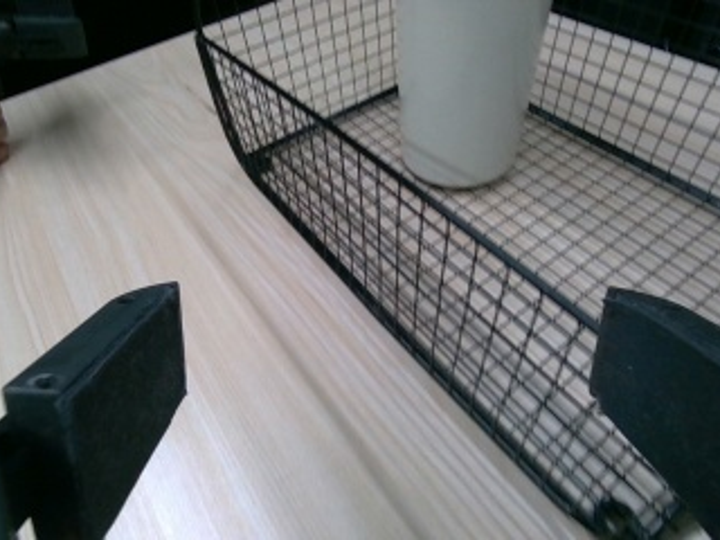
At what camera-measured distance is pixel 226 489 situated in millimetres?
209

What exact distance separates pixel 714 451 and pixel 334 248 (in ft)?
0.78

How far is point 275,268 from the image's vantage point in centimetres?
29.1

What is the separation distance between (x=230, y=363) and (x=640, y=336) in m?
0.20

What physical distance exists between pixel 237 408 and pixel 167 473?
0.04 m

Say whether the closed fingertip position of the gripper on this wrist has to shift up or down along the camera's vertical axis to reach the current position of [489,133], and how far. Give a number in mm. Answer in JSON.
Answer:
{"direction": "up", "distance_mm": 86}

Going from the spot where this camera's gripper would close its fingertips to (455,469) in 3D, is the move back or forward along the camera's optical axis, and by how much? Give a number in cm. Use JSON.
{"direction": "forward", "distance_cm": 9.6}

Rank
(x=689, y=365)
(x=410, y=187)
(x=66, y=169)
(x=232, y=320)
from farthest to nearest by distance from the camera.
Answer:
(x=66, y=169) > (x=232, y=320) > (x=410, y=187) > (x=689, y=365)

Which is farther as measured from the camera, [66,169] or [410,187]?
[66,169]

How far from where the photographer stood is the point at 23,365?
0.845 ft

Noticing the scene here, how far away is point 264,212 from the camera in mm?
325

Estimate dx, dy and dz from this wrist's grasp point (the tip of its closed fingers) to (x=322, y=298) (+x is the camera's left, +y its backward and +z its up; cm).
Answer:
(2.5, -16.2, -0.9)

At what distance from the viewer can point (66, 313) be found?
0.917 feet

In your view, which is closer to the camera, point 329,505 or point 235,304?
point 329,505

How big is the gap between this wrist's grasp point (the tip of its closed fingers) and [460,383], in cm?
13.2

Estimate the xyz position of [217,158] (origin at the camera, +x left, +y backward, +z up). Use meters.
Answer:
(0.109, -0.369, 0.085)

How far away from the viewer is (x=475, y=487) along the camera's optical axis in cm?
20.4

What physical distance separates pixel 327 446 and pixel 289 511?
0.102ft

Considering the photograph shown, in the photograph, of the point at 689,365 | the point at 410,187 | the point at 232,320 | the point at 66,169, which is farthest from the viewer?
the point at 66,169

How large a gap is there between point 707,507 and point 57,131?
0.49 m

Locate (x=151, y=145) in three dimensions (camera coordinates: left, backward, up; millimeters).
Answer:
(169, -389, 101)

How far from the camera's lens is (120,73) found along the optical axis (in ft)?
1.57

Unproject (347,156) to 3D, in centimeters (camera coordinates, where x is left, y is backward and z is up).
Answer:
(0.9, -35.4, 8.2)

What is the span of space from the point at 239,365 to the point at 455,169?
0.17m

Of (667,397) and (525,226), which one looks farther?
(525,226)

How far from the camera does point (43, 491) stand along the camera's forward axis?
2.33 inches

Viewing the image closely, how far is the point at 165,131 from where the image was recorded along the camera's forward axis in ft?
1.31
